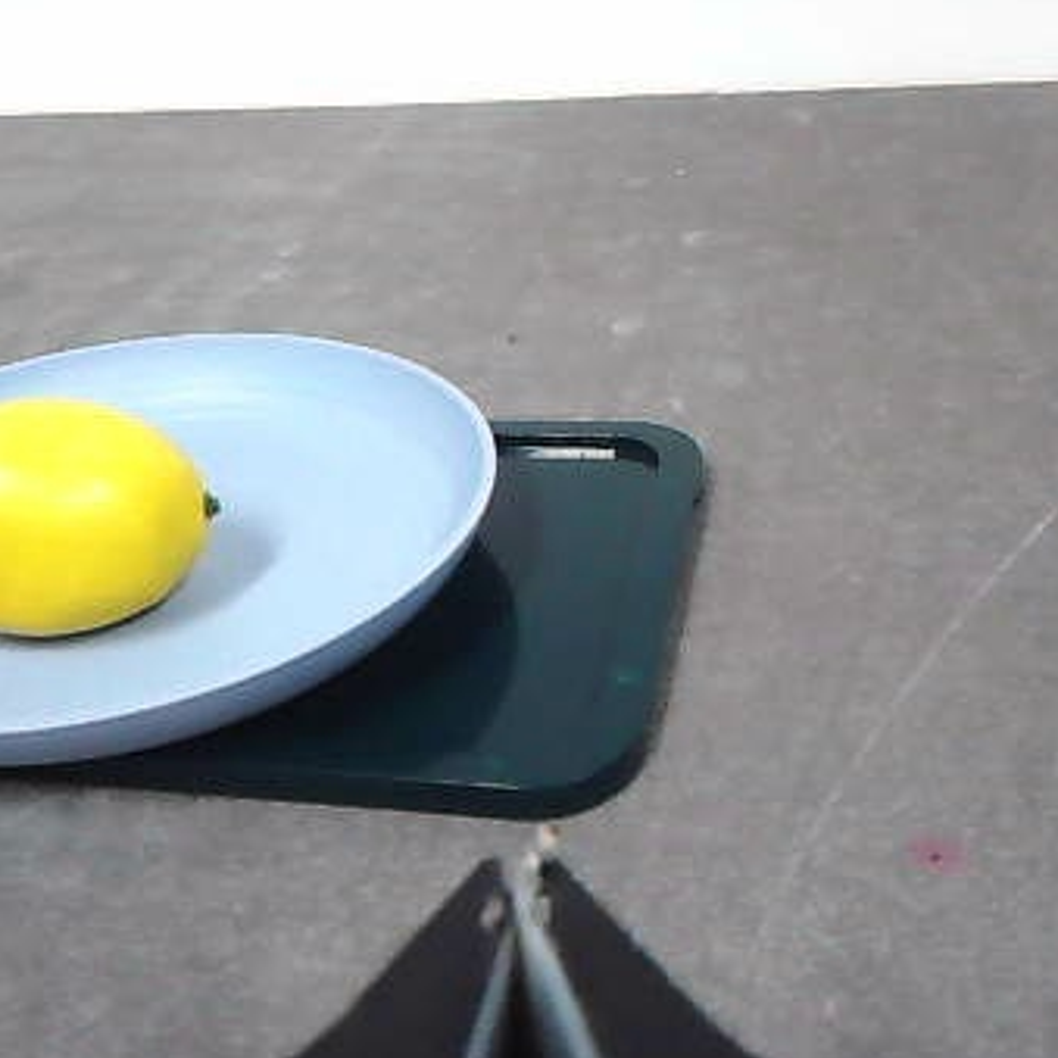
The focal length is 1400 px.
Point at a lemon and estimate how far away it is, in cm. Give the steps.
Position in the image: (39, 516)
Opposite edges: (40, 397), (40, 635)
Span in pixels = 635 - 397 = 238 px
True span ≈ 5.6 cm
Distance = focal length · true span / span in pixels = 1400 · 5.6 / 238 = 32.9 cm
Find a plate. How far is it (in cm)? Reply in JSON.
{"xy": [344, 457], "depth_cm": 40.1}
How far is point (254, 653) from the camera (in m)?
0.336
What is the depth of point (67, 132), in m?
0.745
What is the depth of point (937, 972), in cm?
25.6
